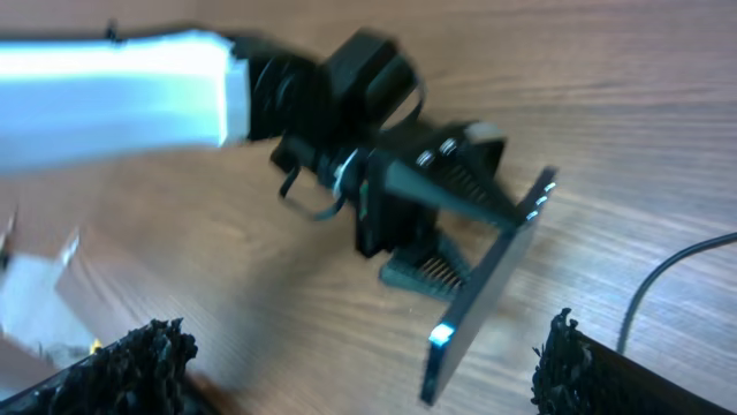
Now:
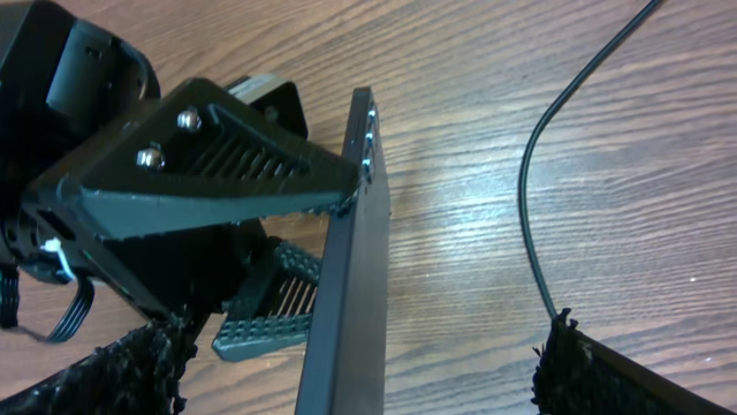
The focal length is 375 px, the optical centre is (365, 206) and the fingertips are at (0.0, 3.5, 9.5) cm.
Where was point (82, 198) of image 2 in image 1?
[391, 163]
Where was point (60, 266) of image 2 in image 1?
[334, 181]
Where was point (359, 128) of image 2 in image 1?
[537, 193]
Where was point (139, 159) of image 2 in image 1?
[422, 155]
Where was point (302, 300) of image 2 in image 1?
[441, 273]
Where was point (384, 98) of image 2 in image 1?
[565, 167]
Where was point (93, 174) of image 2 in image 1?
[406, 155]
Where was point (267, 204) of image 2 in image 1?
[472, 208]
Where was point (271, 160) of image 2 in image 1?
[481, 184]
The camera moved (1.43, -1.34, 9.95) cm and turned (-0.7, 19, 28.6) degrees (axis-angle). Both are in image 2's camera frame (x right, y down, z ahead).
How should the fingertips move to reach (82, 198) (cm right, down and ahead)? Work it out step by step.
Same point in image 1: (391, 163)
Lens distortion: small
Corrected for the turn = (391, 163) rotated by (0.7, -19, -28.6) degrees = (243, 181)
Shift in x = 243 - 82 = 161 px
Pixels from centre = 243 - 365 = -122 px
Depth = (focal length * move right - pixels from centre * move ahead) / shift = (375 * 1.43 - (-122) * 9.95) / 161 = (536.25 - (-1213.9)) / 161 = 1750.15 / 161 = 10.9 cm
Right of the camera = (x - centre x) * depth / focal length = (82 - 365) * 10.9 / 375 = -8.2 cm
Down from the camera = (y - centre y) * depth / focal length = (198 - 206) * 10.9 / 375 = -0.2 cm
Offset = (right, down, depth) - fingertips = (-8.2, -0.2, 10.9) - (0.0, 3.5, 9.5) = (-8.2, -3.7, 1.4) cm
If I closed now, would that point be between the fingertips? no
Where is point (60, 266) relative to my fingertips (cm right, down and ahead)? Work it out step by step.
Same point in image 1: (334, 181)
Lens distortion: small
Corrected for the turn = (334, 181) rotated by (0.7, -19, -28.6) degrees = (195, 226)
Shift in x = 195 - 60 = 135 px
Pixels from centre = 195 - 365 = -170 px
Depth = (focal length * move right - pixels from centre * move ahead) / shift = (375 * 1.43 - (-170) * 9.95) / 135 = (536.25 - (-1691.5)) / 135 = 2227.75 / 135 = 16.5 cm
Right of the camera ≈ -13.6 cm
Down from the camera ≈ 2.7 cm
Offset = (right, down, depth) - fingertips = (-13.6, 2.7, 16.5) - (0.0, 3.5, 9.5) = (-13.6, -0.8, 7.0) cm
If I closed now, would that point be between the fingertips? no
